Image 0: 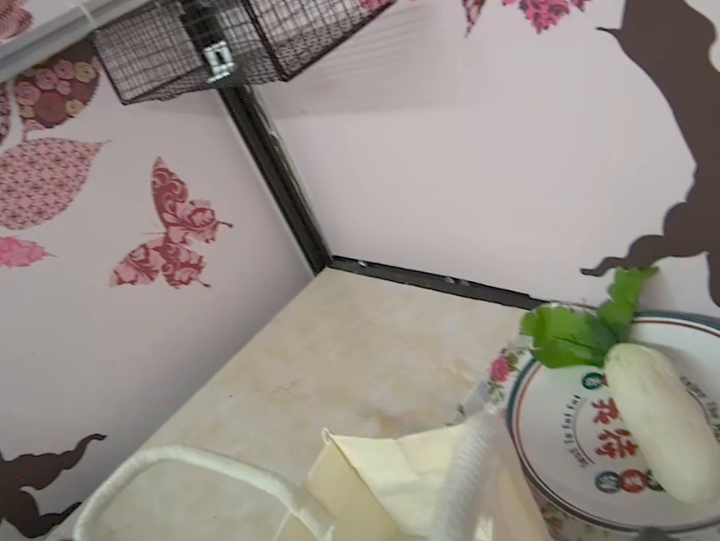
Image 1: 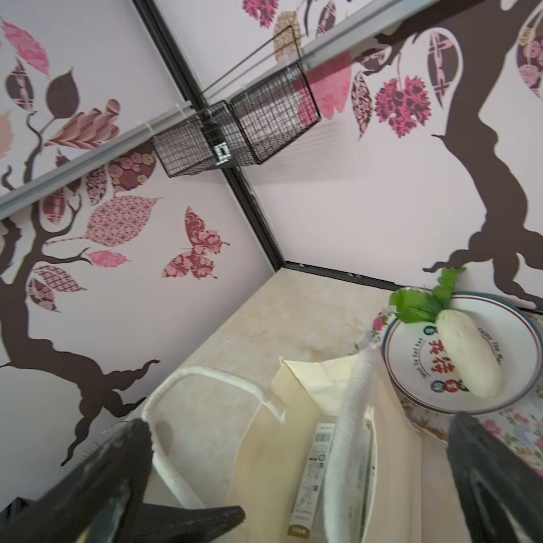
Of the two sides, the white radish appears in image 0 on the right.
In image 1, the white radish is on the right.
